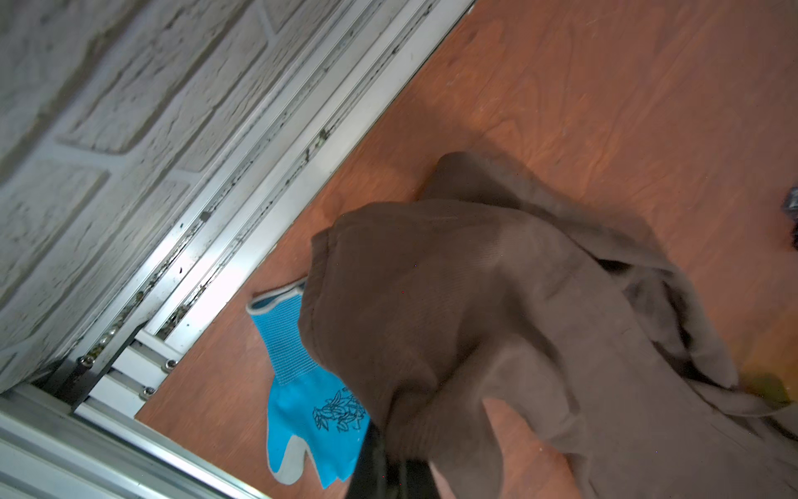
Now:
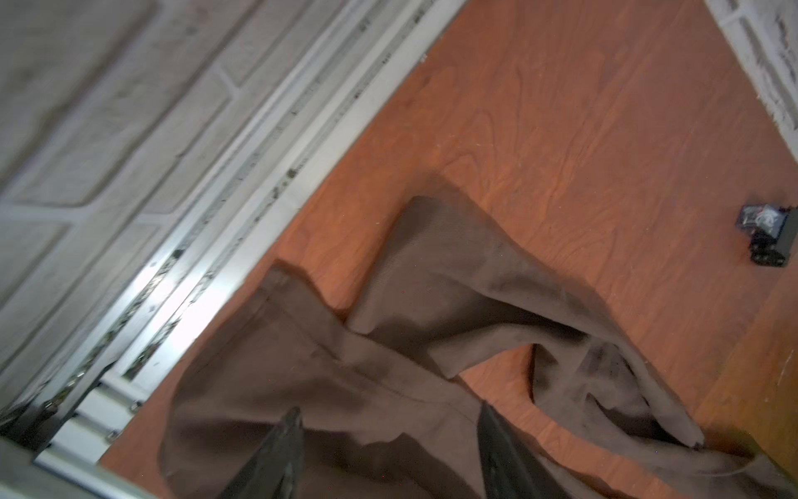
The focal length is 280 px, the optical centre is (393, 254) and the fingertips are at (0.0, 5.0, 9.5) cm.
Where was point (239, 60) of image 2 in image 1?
[280, 1]
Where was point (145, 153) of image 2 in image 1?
[183, 100]
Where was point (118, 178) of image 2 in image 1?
[157, 126]
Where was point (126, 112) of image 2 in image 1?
[170, 48]
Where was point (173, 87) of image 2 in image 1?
[216, 24]
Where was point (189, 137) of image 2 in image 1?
[226, 86]
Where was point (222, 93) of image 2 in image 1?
[260, 38]
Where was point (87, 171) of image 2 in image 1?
[129, 114]
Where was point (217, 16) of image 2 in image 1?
out of view
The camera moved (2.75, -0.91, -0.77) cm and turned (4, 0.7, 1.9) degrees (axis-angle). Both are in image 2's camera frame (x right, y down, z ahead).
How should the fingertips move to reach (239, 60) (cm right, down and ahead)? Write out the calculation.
Match in image 1: (280, 1)
Lens distortion: small
Corrected for the turn = (280, 1) rotated by (-4, -0.7, -1.9) degrees = (275, 37)
Shift in x = 275 - 239 = 36 px
Pixels from centre = 275 - 393 = -118 px
Depth = (focal length * move right - pixels from centre * move ahead) / shift = (280 * 2.75 - (-118) * (-0.77)) / 36 = (770 - 90.86) / 36 = 679.14 / 36 = 18.9 cm
Right of the camera ≈ -10.5 cm
Down from the camera ≈ -12.3 cm
From the fingertips = (right, down, depth) - fingertips = (-10.5, -12.3, 18.9) - (0.0, 5.0, 9.5) = (-10.5, -17.3, 9.4) cm
Between the fingers? no
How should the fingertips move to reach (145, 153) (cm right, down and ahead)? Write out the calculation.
Match in image 1: (183, 100)
Lens distortion: small
Corrected for the turn = (183, 100) rotated by (-4, -0.7, -1.9) degrees = (180, 130)
Shift in x = 180 - 145 = 35 px
Pixels from centre = 180 - 393 = -213 px
Depth = (focal length * move right - pixels from centre * move ahead) / shift = (280 * 2.75 - (-213) * (-0.77)) / 35 = (770 - 164.01) / 35 = 605.99 / 35 = 17.3 cm
Right of the camera ≈ -15.4 cm
Down from the camera ≈ -5.9 cm
From the fingertips = (right, down, depth) - fingertips = (-15.4, -5.9, 17.3) - (0.0, 5.0, 9.5) = (-15.4, -10.9, 7.8) cm
Between the fingers? no
